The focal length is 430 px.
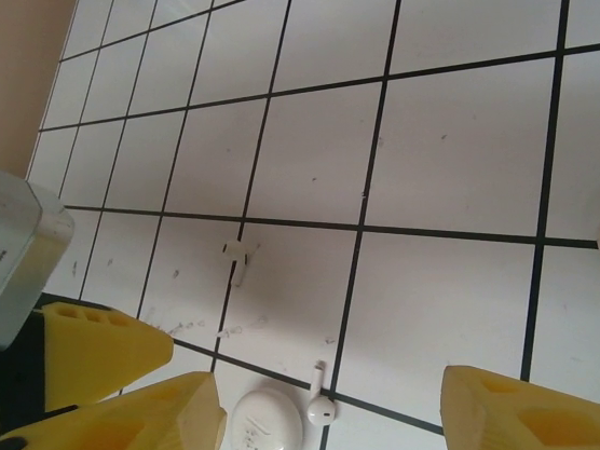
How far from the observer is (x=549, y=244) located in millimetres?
198

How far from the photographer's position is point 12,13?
612 millimetres

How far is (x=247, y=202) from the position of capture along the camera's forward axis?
1.060 feet

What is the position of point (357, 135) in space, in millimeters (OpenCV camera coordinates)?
(38, -59, 279)

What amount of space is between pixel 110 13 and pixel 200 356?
453 mm

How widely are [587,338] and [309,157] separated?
195 millimetres

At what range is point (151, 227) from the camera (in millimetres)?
386

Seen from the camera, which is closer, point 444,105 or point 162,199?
point 444,105

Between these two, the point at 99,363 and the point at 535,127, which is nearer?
the point at 99,363

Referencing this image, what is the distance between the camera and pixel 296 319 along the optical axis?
27.3 cm

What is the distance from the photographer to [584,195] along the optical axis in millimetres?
194

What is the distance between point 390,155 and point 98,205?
1.064 feet

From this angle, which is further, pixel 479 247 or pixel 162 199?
pixel 162 199

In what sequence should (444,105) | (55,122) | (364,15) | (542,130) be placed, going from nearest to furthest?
(542,130) < (444,105) < (364,15) < (55,122)

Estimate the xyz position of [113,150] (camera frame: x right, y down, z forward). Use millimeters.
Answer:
(-195, -78, 456)

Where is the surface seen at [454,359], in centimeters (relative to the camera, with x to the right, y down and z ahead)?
(7.9, 6.8, 21.1)

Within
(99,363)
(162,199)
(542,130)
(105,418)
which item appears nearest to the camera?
(105,418)

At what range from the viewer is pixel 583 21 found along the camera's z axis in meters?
0.213

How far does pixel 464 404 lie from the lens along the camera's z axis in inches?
2.96

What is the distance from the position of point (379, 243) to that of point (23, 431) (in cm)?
20.5

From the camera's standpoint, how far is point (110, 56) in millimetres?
512

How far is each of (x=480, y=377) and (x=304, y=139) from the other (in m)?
0.244

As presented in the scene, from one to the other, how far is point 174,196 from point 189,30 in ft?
0.570
